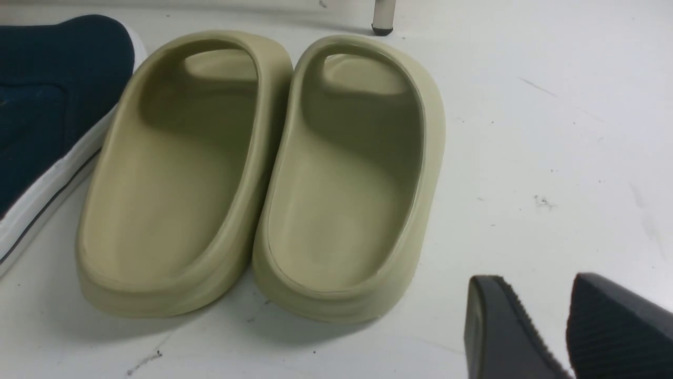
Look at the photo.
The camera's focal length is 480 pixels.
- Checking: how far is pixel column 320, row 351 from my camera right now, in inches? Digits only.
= 9.1
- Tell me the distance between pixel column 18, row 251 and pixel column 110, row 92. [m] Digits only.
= 0.120
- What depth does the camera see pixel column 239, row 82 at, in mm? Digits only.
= 327
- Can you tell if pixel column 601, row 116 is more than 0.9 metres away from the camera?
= no
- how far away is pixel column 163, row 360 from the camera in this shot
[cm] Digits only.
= 22.6
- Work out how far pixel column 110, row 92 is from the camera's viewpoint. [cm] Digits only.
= 32.6
